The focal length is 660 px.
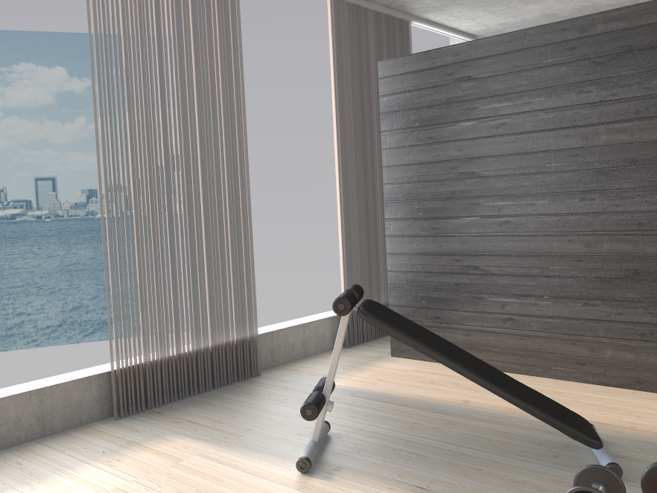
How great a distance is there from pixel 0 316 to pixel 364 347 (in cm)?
2973

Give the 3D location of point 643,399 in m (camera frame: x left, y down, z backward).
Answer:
(-1.70, 0.83, -3.58)

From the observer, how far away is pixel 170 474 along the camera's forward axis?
289cm

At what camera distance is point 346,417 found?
353cm

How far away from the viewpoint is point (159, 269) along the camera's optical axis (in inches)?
153

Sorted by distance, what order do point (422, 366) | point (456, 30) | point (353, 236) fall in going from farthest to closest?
point (456, 30) > point (353, 236) > point (422, 366)

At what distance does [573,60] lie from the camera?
382cm

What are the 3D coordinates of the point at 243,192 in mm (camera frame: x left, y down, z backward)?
(565, -358, -4375)

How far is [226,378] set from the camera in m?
4.27

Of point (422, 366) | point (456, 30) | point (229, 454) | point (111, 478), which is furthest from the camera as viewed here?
point (456, 30)

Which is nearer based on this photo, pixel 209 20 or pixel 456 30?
pixel 209 20

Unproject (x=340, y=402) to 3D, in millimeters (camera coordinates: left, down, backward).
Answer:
(-66, 895, -3801)

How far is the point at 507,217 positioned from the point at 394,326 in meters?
1.70

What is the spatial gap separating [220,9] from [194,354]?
2202 millimetres

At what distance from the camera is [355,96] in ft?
17.4

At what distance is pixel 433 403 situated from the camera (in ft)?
12.1

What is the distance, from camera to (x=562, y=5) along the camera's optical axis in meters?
5.72

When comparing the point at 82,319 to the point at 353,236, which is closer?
the point at 353,236

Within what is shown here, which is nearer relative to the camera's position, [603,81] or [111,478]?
[111,478]

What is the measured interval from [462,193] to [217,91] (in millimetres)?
1723

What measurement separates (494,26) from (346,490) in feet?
16.5

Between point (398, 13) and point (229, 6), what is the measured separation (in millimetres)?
1908

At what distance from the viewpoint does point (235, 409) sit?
3774 millimetres
